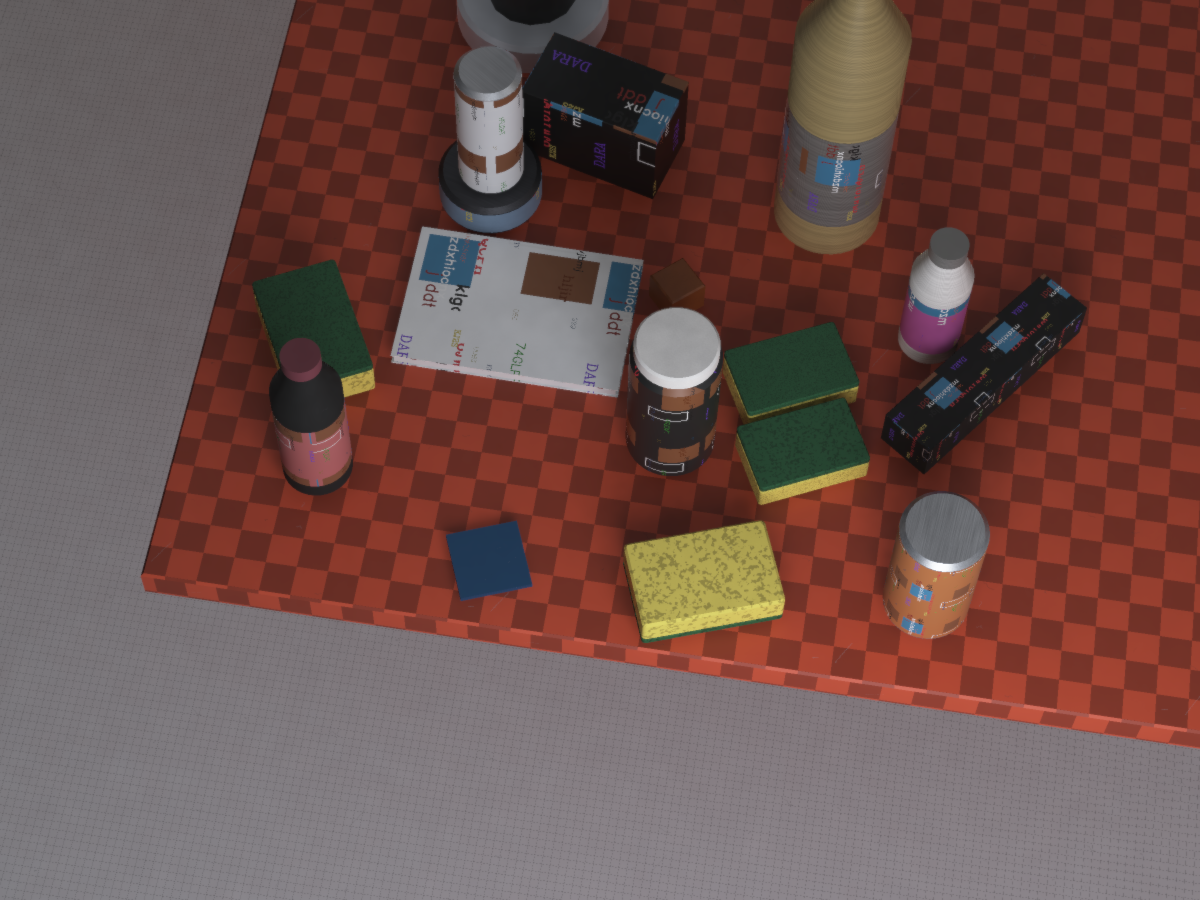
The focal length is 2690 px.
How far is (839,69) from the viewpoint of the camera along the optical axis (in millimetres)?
2005

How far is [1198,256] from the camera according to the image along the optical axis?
2.22 metres

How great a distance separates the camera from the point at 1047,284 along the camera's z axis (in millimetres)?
2154

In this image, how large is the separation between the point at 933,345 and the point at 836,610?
237mm

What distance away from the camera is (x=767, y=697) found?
2.89m

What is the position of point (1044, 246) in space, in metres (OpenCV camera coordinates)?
(0.366, -0.168, 2.219)

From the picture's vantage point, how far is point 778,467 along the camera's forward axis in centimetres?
208.2

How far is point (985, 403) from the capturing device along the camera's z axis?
2108mm

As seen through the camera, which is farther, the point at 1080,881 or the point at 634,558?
the point at 1080,881

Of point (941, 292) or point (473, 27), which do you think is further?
point (473, 27)

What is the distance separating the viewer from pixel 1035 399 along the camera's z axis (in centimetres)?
214.8

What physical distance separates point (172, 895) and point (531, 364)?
906 mm

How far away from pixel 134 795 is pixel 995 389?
1150mm

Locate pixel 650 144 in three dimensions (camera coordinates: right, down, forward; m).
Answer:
(0.041, -0.246, 2.171)

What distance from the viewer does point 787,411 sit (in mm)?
2119

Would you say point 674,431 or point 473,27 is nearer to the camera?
point 674,431

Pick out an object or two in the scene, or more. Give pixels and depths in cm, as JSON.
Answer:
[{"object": "book", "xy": [518, 311], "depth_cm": 216.8}, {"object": "can", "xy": [935, 564], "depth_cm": 193.9}]

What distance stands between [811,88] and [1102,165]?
34.6 cm
